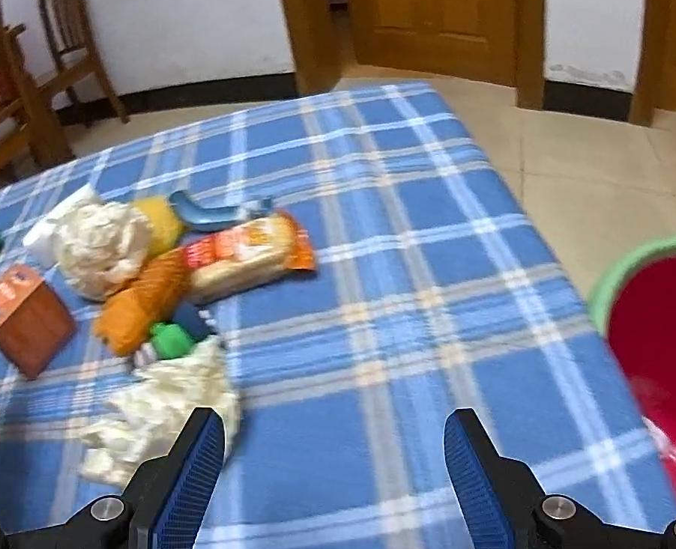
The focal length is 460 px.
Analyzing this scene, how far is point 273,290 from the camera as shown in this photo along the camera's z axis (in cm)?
25.1

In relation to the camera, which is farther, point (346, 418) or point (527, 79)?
point (527, 79)

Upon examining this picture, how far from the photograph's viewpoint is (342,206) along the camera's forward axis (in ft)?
0.98

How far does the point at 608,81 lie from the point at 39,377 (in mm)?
1807

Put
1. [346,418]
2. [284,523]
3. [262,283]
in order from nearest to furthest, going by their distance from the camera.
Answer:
[284,523], [346,418], [262,283]

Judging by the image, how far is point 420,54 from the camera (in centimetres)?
185.6

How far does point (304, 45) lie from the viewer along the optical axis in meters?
1.70

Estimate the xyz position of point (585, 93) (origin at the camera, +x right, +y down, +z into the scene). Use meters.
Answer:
(0.906, -0.677, 1.438)

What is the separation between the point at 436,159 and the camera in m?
0.33

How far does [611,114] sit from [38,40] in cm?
277.7

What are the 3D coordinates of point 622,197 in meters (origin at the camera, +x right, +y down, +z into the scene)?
(0.810, -0.230, 1.134)

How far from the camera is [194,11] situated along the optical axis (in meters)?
1.69

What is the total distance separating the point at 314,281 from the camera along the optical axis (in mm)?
251

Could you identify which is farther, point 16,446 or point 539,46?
point 539,46

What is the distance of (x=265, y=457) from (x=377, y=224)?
15.4cm

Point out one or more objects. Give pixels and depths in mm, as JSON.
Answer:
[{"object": "crumpled tissue", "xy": [169, 400], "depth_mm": 167}]

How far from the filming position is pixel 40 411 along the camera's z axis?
21.2 centimetres

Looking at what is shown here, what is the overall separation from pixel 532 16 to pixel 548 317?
1564 millimetres
